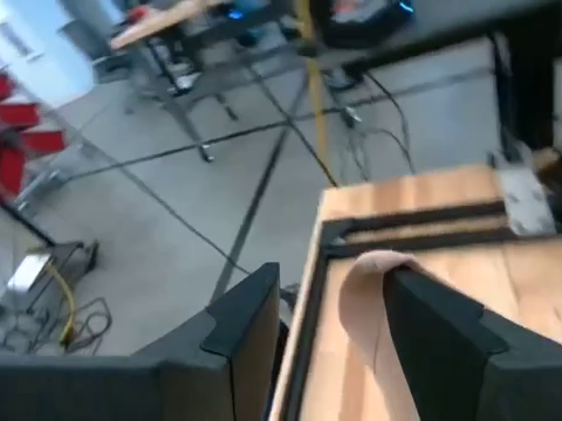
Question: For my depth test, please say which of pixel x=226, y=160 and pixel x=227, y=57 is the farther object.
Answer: Pixel x=227, y=57.

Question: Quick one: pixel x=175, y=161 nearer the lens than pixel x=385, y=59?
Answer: No.

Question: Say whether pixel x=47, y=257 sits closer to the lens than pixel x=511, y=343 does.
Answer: No.

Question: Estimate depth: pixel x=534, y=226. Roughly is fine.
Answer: 0.5 m.

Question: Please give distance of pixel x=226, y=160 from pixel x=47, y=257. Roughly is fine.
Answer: 1.5 m.

